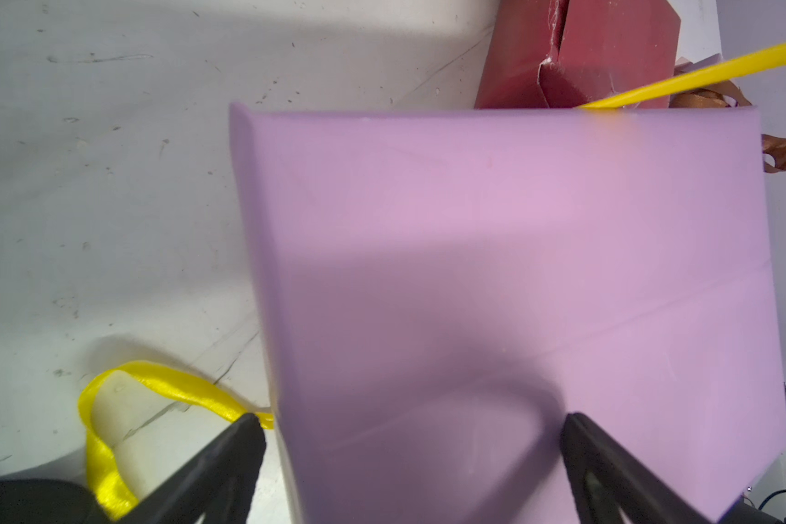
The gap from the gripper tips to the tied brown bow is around 364 mm.
